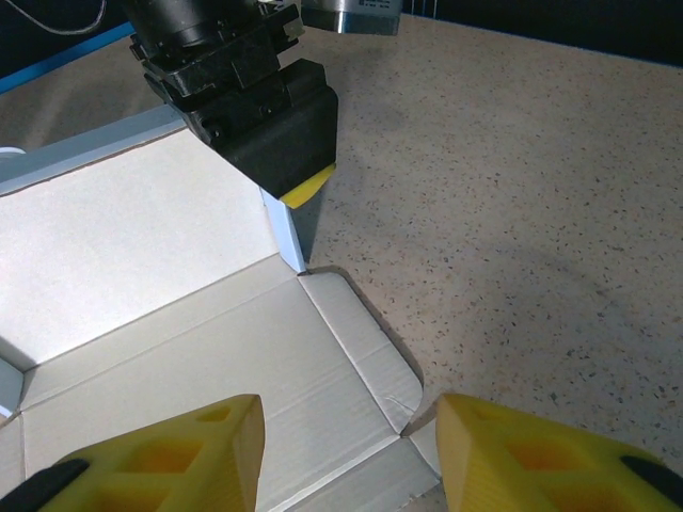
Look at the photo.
What's the range from the camera to the spot at 131,351? (in centimetres) Round it. Answer: Approximately 28 centimetres
Tell me the distance from the viewpoint to the spot at 604,188. (in centimetres) Round it. Answer: Approximately 33 centimetres
I'd like the distance from the camera to the spot at 110,432. (in centimetres) Round it. Answer: Approximately 24 centimetres
Please give distance of the spot at 131,351 from the spot at 366,172. (in centimetres) Round it. Answer: Approximately 23 centimetres
What's the depth to the spot at 184,174? (in centimetres) Round it. Answer: Approximately 24 centimetres
Which one's further back, the spot at 366,172 or the spot at 62,93? Answer: The spot at 62,93
How far does the camera sit from the spot at 60,21? (in centimetres) Round it. Answer: Approximately 63 centimetres
Please give distance of the spot at 184,174 from the spot at 60,21. (in centimetres) Round it. Answer: Approximately 61 centimetres
